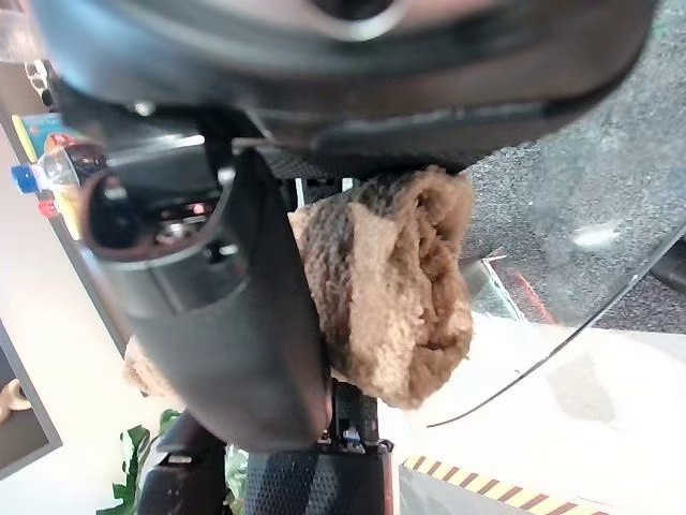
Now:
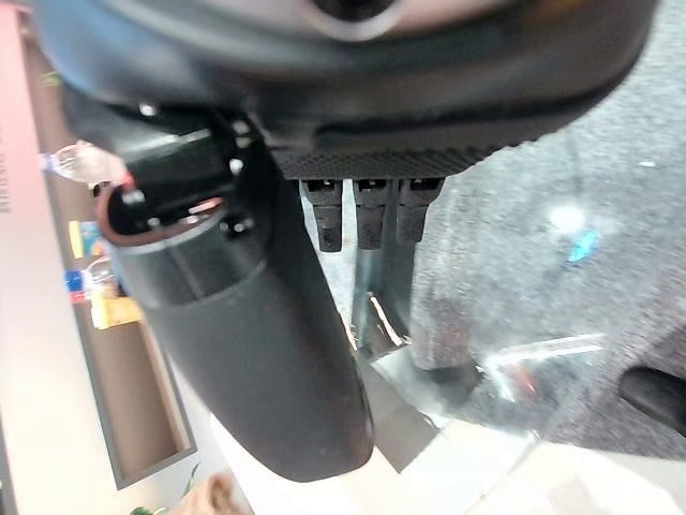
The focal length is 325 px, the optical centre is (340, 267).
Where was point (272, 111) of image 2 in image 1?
on the gripper
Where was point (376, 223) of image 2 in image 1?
moved
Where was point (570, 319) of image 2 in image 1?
[603, 196]
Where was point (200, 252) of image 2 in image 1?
on the gripper
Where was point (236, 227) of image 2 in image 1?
on the gripper
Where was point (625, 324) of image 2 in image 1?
[666, 195]
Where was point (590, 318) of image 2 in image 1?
[626, 192]
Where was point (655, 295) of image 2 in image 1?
out of view
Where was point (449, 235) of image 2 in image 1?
hidden
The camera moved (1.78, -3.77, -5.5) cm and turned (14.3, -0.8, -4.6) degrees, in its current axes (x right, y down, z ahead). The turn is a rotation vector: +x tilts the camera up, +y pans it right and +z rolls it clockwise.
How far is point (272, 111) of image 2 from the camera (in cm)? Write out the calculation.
In image 1: it moves with the camera, so can't triangulate
Estimated depth ≈ 5.3 cm
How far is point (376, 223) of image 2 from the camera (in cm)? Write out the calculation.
In image 1: it moved, so can't triangulate
Estimated depth ≈ 14.5 cm
